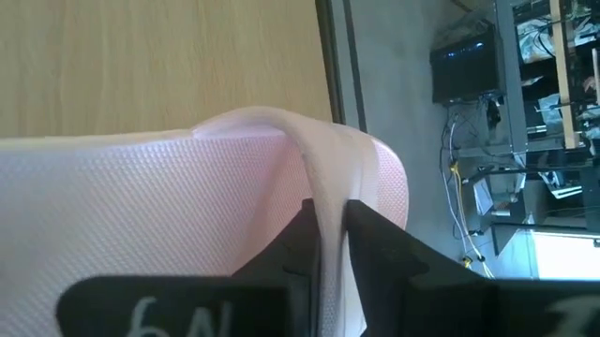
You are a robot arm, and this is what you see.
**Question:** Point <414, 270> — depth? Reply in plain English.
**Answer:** The depth of point <414, 270> is 6 cm.

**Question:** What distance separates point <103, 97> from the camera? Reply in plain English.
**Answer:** Measured from the camera, point <103, 97> is 23 cm away.

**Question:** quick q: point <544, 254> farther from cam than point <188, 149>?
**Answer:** yep

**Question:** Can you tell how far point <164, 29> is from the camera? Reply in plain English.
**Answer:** In camera coordinates, point <164, 29> has a depth of 27 cm.

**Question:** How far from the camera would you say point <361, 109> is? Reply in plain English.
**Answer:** The camera is separated from point <361, 109> by 180 cm.

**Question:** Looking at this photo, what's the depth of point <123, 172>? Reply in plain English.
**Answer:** The camera is separated from point <123, 172> by 15 cm.

